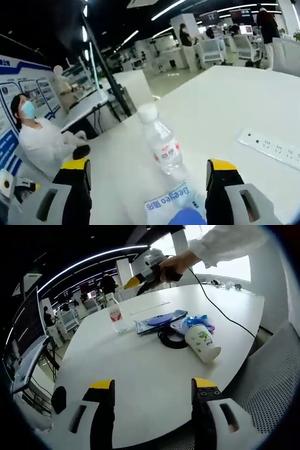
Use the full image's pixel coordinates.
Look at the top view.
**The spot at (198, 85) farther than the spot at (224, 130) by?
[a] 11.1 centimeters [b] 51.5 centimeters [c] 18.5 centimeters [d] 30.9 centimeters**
[d]

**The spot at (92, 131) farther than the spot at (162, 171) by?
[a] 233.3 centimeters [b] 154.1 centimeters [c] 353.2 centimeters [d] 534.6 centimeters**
[b]

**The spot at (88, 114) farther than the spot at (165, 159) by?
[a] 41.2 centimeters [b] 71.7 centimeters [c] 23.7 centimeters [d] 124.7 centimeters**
[c]

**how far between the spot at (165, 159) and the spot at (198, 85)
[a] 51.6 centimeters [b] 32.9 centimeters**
[a]

